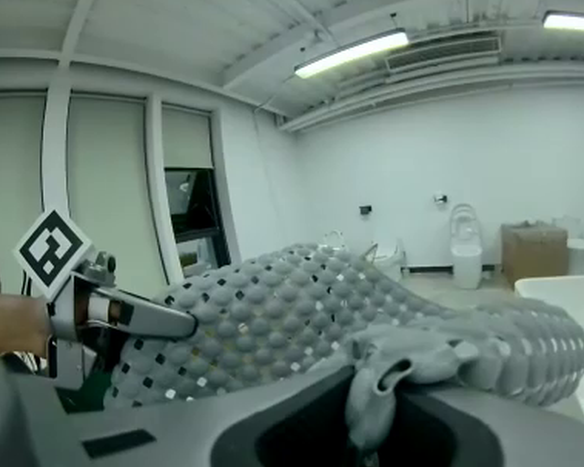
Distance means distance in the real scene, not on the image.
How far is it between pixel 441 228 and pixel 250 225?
99.20 inches

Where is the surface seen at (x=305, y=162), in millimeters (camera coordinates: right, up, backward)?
(195, 1162, -3804)

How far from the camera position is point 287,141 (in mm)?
3692

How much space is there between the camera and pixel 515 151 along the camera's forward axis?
1887 mm

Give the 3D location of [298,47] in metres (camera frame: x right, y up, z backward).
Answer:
(-0.053, 1.775, -1.969)

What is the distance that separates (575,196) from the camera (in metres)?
1.43

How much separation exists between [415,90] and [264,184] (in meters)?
2.30

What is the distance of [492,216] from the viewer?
217.6cm

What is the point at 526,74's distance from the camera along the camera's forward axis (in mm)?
1465

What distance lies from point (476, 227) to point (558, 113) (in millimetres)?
1885

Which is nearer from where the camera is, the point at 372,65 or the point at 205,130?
the point at 372,65

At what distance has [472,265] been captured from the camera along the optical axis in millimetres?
1932

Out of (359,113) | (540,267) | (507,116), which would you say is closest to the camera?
(540,267)

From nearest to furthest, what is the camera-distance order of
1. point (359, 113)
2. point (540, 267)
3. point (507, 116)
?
1. point (540, 267)
2. point (507, 116)
3. point (359, 113)

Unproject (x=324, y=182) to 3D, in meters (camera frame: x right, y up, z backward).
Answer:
(0.487, 0.808, -3.642)

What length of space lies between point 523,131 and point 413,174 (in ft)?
5.09

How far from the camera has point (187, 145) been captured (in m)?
2.72

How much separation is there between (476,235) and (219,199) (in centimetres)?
320.1

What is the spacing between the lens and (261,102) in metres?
3.09

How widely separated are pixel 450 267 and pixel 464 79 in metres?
2.44

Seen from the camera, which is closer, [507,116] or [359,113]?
[507,116]

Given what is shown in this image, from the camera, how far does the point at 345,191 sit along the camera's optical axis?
11.264 feet

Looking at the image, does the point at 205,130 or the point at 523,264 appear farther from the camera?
the point at 205,130
